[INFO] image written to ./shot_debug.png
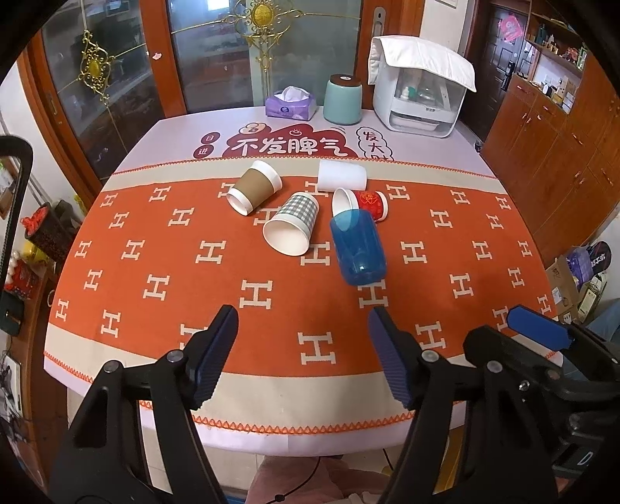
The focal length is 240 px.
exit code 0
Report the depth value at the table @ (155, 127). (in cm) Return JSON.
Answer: {"result_cm": 67.5}
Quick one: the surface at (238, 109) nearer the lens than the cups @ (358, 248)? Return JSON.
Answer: {"result": false}
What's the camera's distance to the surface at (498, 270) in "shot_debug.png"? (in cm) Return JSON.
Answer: {"result_cm": 37.3}
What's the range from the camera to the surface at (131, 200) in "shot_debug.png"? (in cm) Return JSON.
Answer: {"result_cm": 45.9}
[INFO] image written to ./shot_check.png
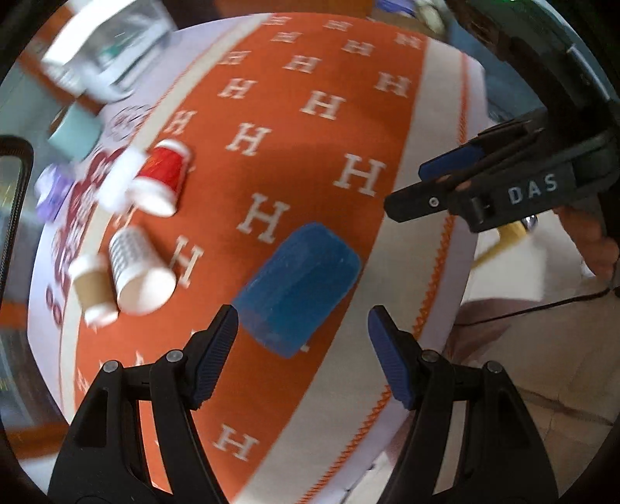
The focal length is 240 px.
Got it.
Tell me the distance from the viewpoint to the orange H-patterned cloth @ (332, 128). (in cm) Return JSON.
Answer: {"result_cm": 27.4}
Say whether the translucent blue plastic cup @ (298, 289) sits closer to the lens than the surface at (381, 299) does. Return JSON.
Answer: {"result": true}
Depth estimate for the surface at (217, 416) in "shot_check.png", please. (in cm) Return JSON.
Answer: {"result_cm": 21.4}
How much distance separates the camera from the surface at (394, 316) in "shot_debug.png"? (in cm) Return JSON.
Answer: {"result_cm": 33.2}
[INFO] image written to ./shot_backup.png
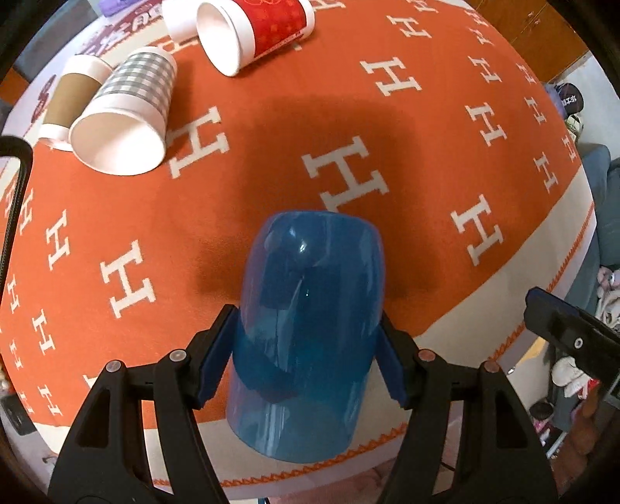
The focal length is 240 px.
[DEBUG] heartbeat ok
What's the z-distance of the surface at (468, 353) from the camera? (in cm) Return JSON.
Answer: {"result_cm": 14.3}
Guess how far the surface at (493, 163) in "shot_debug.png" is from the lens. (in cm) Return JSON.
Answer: {"result_cm": 180.8}
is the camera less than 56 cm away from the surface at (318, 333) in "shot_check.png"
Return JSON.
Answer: {"result": true}
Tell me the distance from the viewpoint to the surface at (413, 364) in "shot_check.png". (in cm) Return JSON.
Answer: {"result_cm": 7.4}
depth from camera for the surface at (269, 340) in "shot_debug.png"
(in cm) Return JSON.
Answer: {"result_cm": 31.1}
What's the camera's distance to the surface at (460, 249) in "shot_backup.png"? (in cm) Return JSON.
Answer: {"result_cm": 15.1}
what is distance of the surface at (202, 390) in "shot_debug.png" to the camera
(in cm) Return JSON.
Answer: {"result_cm": 7.0}
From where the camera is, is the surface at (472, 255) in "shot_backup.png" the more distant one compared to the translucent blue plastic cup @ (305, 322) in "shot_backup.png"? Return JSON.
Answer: {"result": true}
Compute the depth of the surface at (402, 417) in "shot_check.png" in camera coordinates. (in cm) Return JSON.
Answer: {"result_cm": 19.1}
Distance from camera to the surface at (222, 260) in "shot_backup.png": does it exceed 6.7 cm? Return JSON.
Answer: {"result": true}
